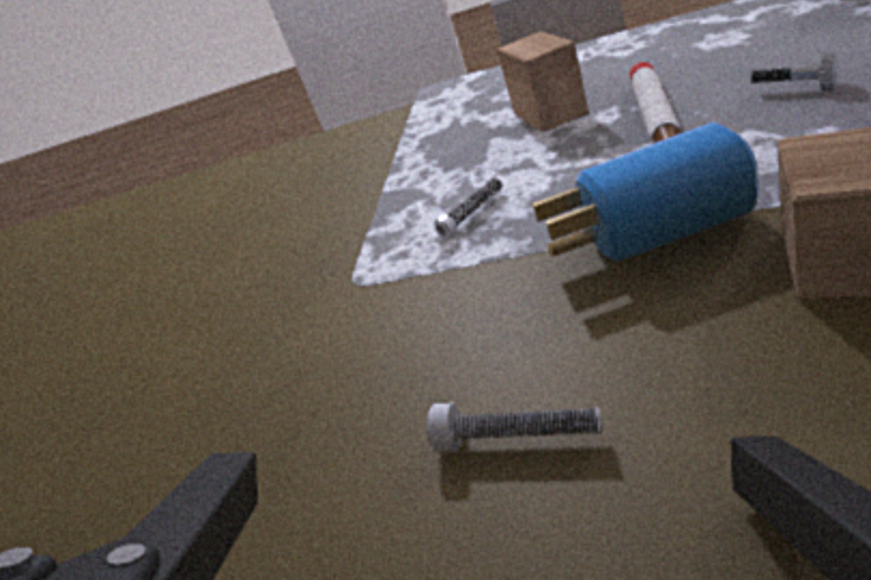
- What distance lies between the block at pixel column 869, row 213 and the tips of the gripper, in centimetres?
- Around 10.4 cm, I'd say.
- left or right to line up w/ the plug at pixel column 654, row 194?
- Easy: right.
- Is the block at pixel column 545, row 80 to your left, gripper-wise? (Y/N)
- N
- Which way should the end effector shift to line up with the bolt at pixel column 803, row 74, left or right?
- My answer: right.
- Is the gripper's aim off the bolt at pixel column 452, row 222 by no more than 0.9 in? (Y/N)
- N
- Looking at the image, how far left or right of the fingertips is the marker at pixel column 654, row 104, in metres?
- 0.080 m to the right, more or less.
